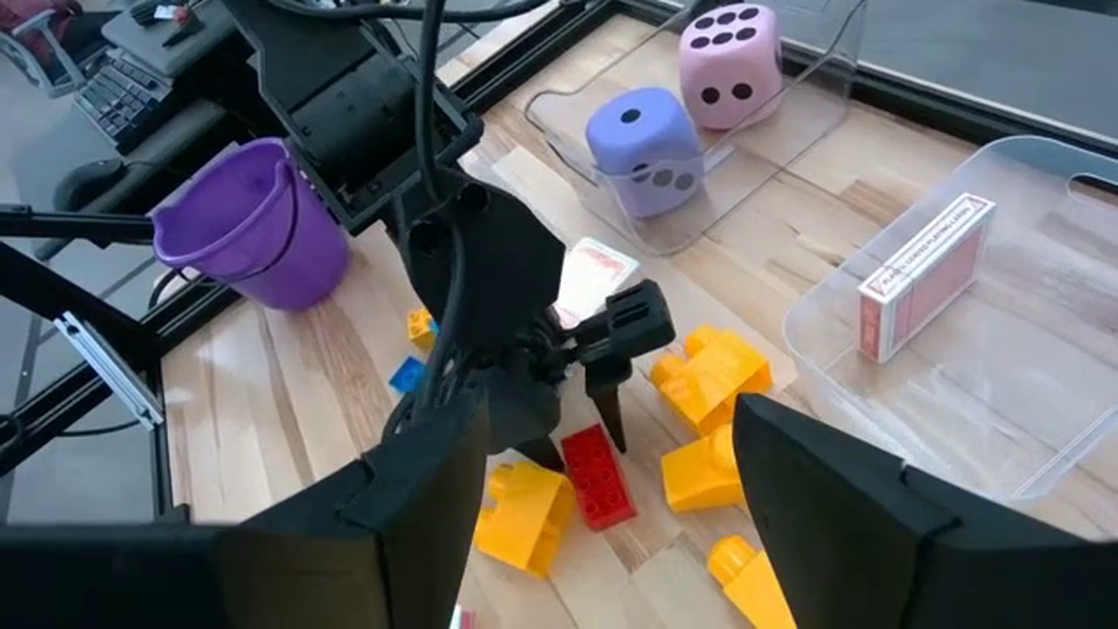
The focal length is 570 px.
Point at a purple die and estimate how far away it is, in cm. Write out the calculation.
Pixel: (641, 138)
Endpoints: (620, 96), (676, 207)
Apparent size = sqrt((676 - 620)^2 + (207 - 96)^2) = 124 px
True size: about 10.6 cm
Distance = focal length * true size / apparent size = 570 * 10.6 / 124 = 48.7 cm
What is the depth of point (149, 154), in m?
0.909
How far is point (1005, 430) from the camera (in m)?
0.320
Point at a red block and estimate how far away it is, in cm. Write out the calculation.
Pixel: (607, 507)
Endpoints: (578, 433), (612, 523)
Apparent size = sqrt((612 - 578)^2 + (523 - 433)^2) = 96 px
True size: about 6.4 cm
Distance = focal length * true size / apparent size = 570 * 6.4 / 96 = 38.0 cm
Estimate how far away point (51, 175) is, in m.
0.994
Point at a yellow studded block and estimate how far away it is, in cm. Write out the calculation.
Pixel: (517, 533)
Endpoints: (504, 560), (541, 468)
Apparent size = sqrt((541 - 504)^2 + (560 - 468)^2) = 99 px
True size: about 6.2 cm
Distance = focal length * true size / apparent size = 570 * 6.2 / 99 = 35.7 cm
